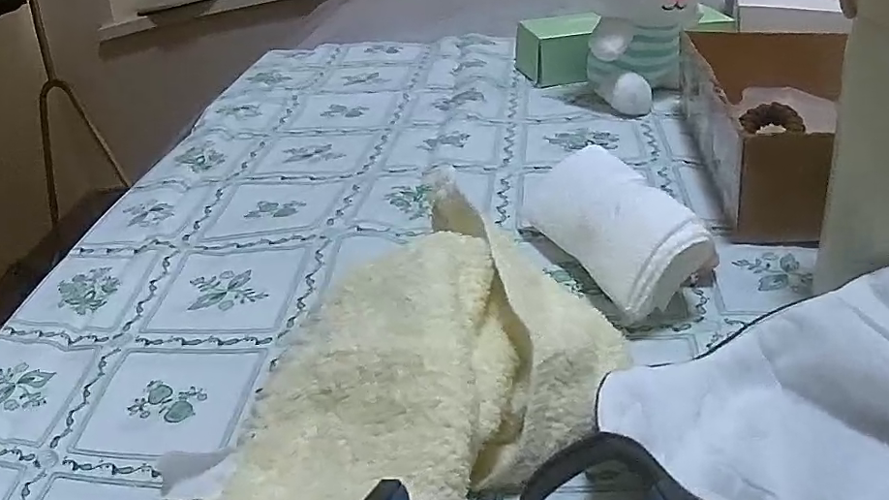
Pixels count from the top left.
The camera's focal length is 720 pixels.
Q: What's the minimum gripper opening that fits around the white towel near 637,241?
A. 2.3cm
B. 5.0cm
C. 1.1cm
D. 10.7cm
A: B. 5.0cm
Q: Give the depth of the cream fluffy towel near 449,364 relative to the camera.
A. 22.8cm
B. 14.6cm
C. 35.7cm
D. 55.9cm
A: A. 22.8cm
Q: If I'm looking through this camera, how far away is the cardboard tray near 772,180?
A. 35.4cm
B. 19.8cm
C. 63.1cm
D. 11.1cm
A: A. 35.4cm
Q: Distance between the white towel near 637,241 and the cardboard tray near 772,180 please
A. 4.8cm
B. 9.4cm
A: B. 9.4cm
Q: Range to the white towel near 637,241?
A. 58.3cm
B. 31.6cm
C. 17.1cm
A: B. 31.6cm
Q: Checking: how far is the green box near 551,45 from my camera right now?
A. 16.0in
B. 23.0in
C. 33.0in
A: B. 23.0in
